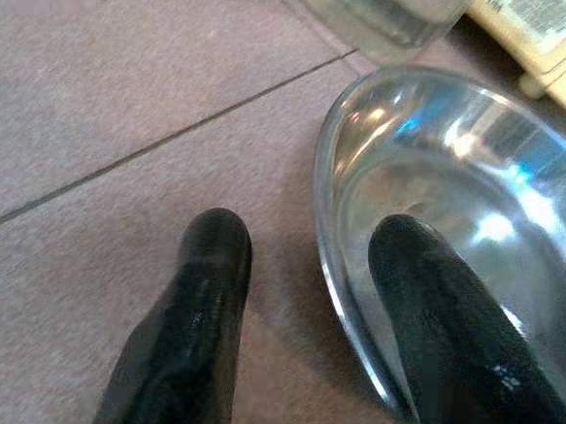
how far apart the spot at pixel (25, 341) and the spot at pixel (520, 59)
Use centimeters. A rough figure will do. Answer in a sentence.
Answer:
The vector from the spot at pixel (25, 341) to the spot at pixel (520, 59) has a length of 26cm.
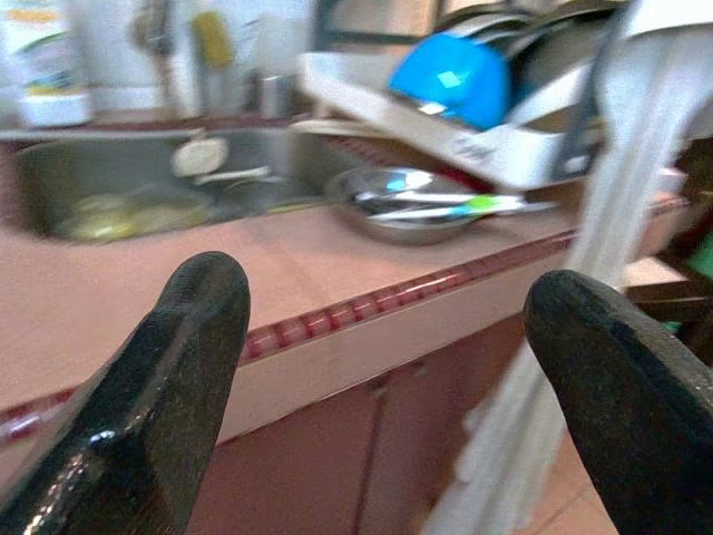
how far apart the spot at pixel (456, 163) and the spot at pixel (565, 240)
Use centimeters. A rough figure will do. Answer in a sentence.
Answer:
The vector from the spot at pixel (456, 163) to the spot at pixel (565, 240) has a length of 13cm.
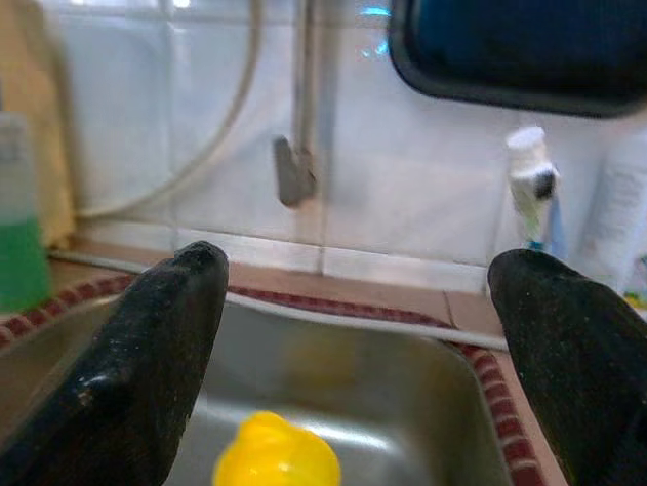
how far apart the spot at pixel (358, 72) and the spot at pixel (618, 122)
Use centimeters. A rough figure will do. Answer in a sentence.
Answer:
The vector from the spot at pixel (358, 72) to the spot at pixel (618, 122) has a length of 26cm.
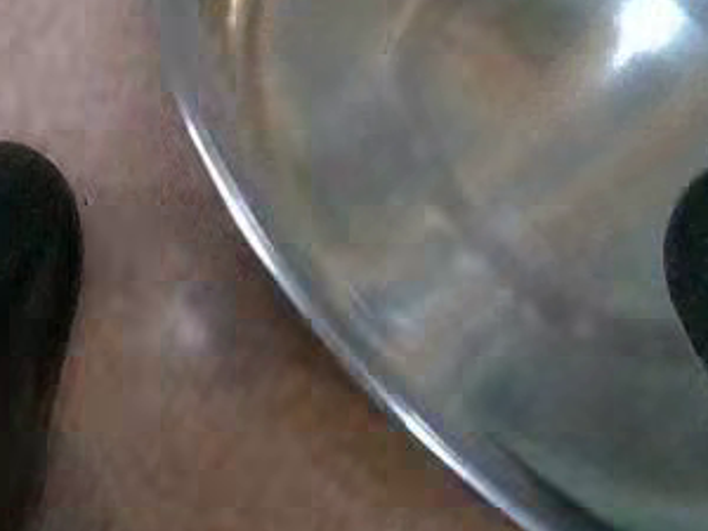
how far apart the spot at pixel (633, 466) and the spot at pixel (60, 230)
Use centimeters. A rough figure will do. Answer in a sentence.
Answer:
The vector from the spot at pixel (633, 466) to the spot at pixel (60, 230) has a length of 7cm.
